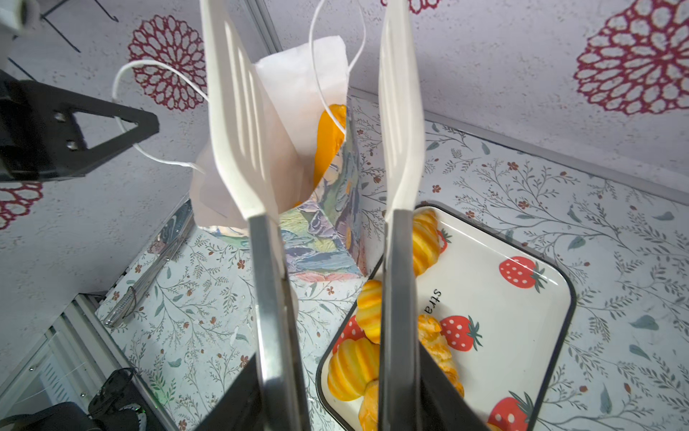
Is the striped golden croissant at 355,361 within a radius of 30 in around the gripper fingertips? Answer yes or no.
Yes.

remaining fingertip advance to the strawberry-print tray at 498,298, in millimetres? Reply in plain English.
The forward offset of the strawberry-print tray at 498,298 from the gripper's fingertips along the gripper's pointing direction is 213 mm.

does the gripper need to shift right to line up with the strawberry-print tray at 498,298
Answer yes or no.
Yes.

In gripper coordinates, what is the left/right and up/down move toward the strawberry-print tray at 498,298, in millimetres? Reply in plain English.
Aligning the claw with the strawberry-print tray at 498,298 in the gripper's frame takes 248 mm right and 197 mm down.

